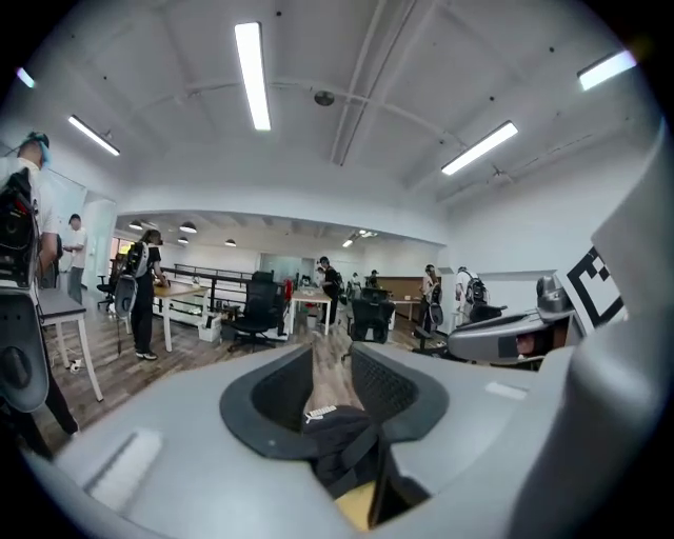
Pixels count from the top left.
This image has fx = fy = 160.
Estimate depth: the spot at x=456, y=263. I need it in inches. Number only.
120.8
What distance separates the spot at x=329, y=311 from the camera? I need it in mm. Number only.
3144
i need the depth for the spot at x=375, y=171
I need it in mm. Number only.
3013
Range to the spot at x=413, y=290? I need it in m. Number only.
4.530
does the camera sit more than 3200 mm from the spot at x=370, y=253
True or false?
True.
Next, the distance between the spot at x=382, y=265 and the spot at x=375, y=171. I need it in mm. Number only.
3242
